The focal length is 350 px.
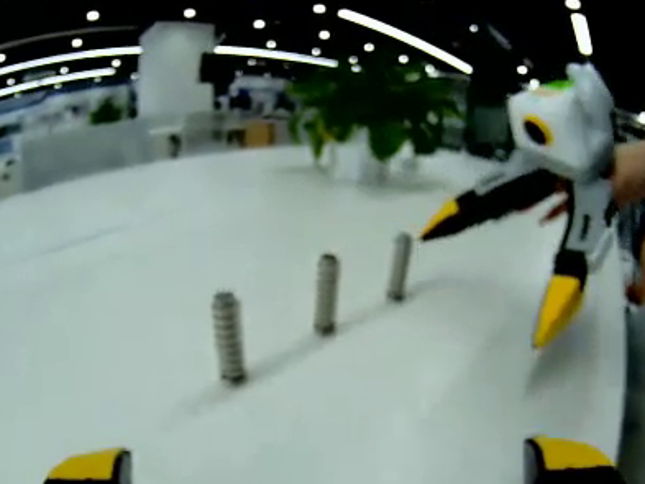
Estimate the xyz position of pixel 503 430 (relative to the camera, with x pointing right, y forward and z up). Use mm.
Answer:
(104, 158, -104)

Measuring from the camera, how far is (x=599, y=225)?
0.189m

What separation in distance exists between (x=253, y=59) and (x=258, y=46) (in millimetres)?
254

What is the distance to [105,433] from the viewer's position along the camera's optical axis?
5.50 inches

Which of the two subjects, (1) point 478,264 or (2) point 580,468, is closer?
(2) point 580,468

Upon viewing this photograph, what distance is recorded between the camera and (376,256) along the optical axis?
37.7 cm

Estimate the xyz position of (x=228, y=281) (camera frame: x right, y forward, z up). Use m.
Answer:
(-0.085, 0.307, -0.035)

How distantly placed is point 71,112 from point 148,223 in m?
5.389

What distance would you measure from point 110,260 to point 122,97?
5346 millimetres

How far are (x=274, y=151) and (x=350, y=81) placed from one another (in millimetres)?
586

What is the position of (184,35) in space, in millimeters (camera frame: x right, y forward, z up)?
(-1937, 4110, 3045)

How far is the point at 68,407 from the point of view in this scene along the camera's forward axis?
149 mm

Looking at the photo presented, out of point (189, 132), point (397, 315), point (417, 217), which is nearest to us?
point (397, 315)

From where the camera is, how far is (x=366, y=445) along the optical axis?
153mm

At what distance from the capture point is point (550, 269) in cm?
38.2

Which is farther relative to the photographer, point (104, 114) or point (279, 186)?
point (104, 114)

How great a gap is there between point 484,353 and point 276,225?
1.018ft

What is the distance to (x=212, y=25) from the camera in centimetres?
423.4

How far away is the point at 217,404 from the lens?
17.3 cm

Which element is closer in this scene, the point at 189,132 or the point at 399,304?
the point at 399,304

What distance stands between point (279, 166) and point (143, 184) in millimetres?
358

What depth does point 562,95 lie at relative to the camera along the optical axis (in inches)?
7.34

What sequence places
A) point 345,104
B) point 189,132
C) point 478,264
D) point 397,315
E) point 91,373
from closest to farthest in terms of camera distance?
1. point 91,373
2. point 397,315
3. point 478,264
4. point 345,104
5. point 189,132
